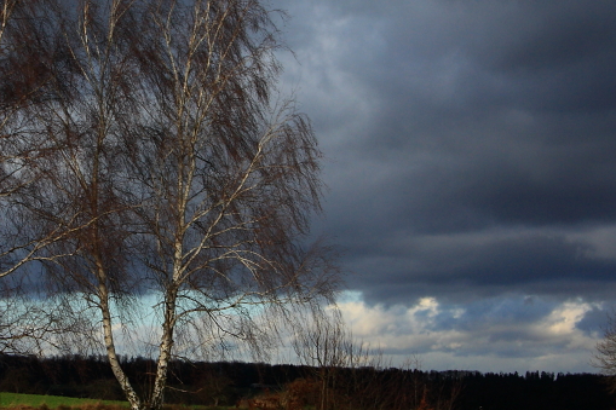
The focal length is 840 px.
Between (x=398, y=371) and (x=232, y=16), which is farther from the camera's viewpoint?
(x=398, y=371)

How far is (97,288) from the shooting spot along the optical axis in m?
22.4

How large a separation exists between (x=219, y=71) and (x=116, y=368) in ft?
30.0

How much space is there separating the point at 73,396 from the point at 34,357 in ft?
105

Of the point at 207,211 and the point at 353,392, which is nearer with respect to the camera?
the point at 207,211

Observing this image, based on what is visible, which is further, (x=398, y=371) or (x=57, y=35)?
(x=398, y=371)

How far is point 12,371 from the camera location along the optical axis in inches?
811

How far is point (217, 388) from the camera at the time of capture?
2389 centimetres

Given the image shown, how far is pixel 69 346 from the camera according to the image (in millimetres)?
20486

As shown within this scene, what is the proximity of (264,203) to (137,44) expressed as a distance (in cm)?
606

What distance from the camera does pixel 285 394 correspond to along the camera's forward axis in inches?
1184

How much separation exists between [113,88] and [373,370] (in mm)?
15166

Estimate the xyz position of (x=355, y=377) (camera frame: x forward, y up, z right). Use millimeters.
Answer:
(31807, -6507, 1725)

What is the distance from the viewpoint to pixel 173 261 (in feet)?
77.0

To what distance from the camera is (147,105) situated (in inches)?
958

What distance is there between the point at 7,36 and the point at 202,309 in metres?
9.09

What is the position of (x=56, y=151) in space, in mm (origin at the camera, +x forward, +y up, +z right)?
(20778, 1367, -6407)

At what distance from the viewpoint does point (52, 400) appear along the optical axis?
4159 centimetres

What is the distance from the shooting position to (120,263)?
2262 cm

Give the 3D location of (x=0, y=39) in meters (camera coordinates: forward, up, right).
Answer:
(21.42, 4.40, -8.11)

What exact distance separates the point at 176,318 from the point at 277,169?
5133mm
